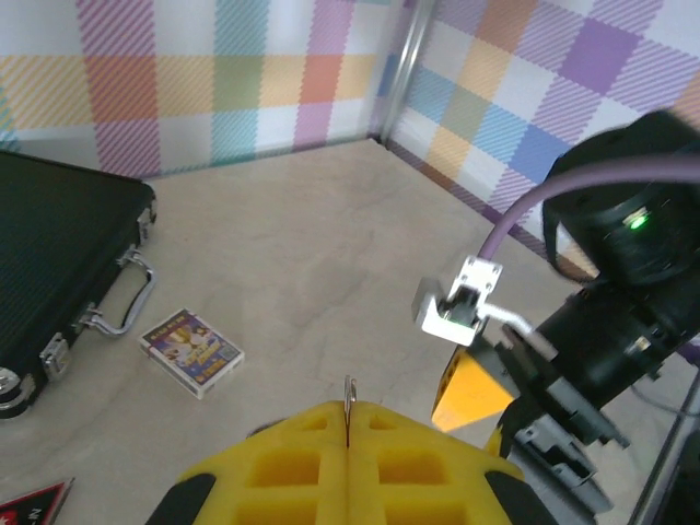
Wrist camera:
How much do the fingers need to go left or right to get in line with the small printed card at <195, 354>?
14.5 centimeters left
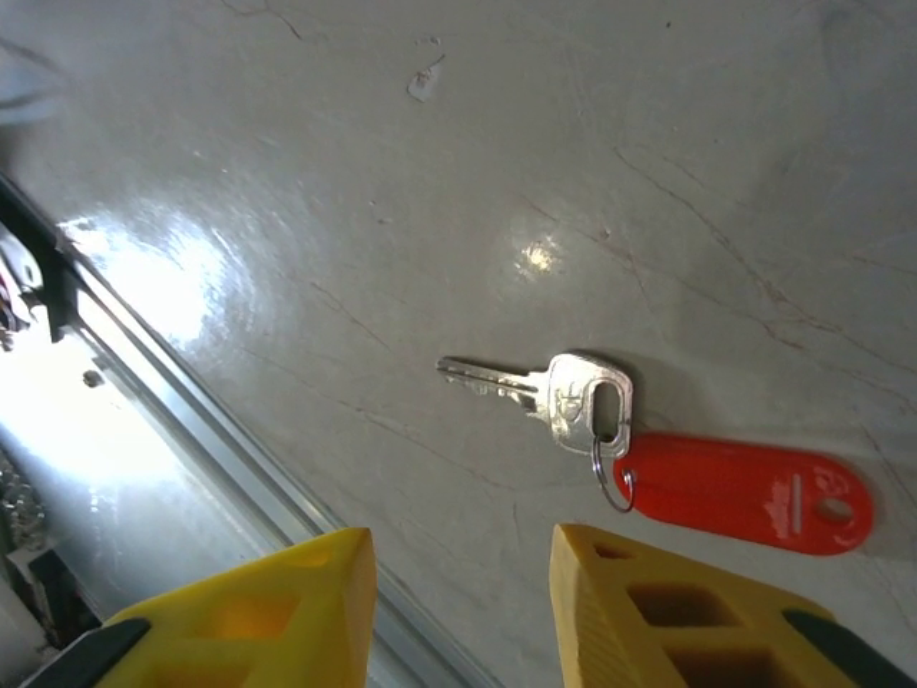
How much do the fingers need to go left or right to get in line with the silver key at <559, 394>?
2.3 centimeters right
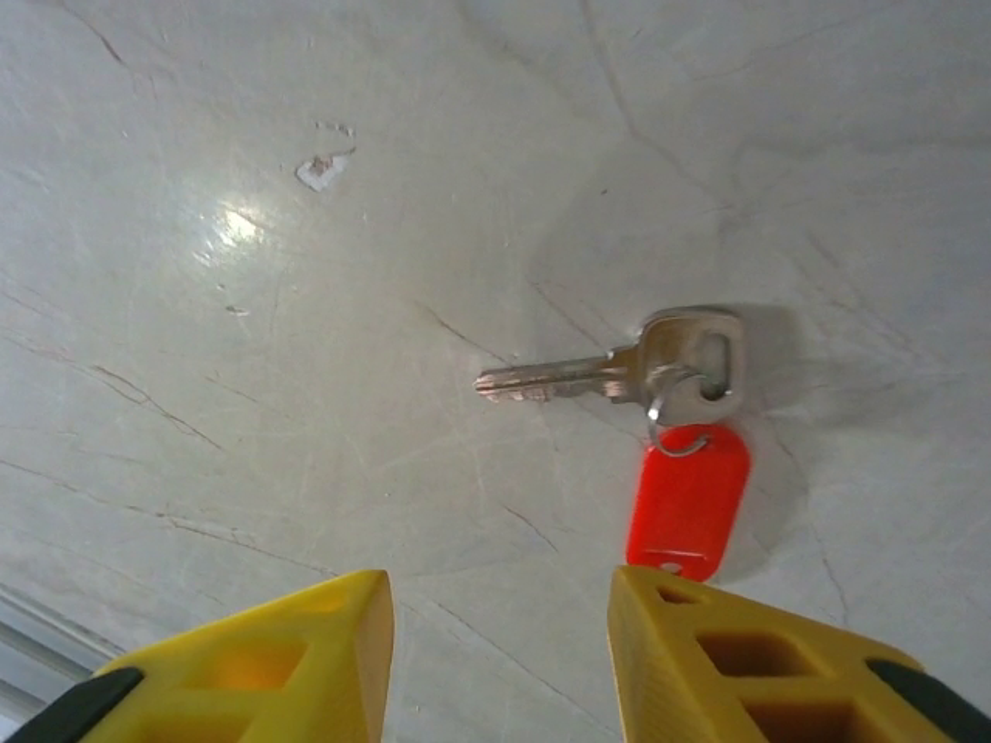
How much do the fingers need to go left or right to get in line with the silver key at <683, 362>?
3.7 centimeters right
